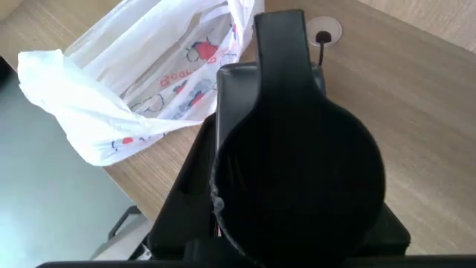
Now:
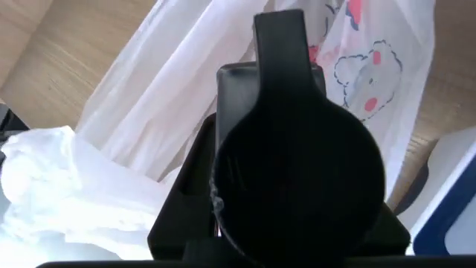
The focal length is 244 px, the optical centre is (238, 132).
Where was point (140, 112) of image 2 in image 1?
[101, 60]
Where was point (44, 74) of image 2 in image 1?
[32, 29]
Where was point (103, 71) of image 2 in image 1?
[81, 35]
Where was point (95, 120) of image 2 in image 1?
[72, 59]
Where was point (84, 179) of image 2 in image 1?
[65, 73]
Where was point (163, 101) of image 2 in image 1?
[117, 57]
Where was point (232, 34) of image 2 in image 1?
[166, 27]
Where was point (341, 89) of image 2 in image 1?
hidden
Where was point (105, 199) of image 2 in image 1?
[74, 83]
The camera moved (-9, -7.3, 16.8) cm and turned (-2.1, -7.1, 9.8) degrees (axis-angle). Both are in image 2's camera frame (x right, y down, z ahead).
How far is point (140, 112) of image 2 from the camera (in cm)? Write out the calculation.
In image 1: (101, 60)
Lens distortion: small
With the camera's turn undone = (101, 60) rotated by (2.1, 7.1, -9.8) degrees = (127, 76)
Disparity in y = 76 - 112 = -36 px
Pixels from centre = 76 - 132 = -56 px
Depth = (focal length × move down - pixels from centre × move ahead) / disparity = (244 × (-7.3) - (-56) × 16.8) / (-36) = (-1781.2 - (-940.8)) / (-36) = -840.4 / (-36) = 23.3 cm
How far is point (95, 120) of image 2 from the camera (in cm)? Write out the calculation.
In image 1: (72, 59)
Lens distortion: small
With the camera's turn undone = (72, 59) rotated by (2.1, 7.1, -9.8) degrees = (102, 80)
Disparity in y = 80 - 120 = -40 px
Pixels from centre = 80 - 132 = -52 px
Depth = (focal length × move down - pixels from centre × move ahead) / disparity = (244 × (-7.3) - (-52) × 16.8) / (-40) = (-1781.2 - (-873.6)) / (-40) = -907.6 / (-40) = 22.7 cm
